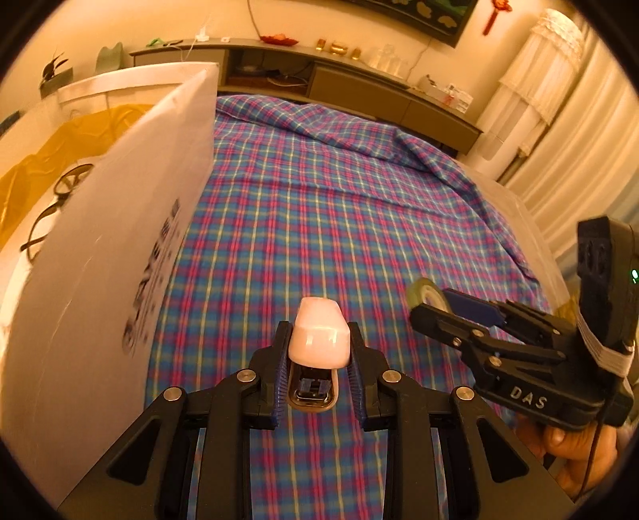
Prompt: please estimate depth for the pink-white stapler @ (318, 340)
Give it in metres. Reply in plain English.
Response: The pink-white stapler @ (318, 340) sits about 0.093m away.

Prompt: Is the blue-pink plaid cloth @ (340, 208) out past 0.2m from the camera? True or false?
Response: True

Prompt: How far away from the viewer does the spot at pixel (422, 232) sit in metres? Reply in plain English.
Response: 0.271m.

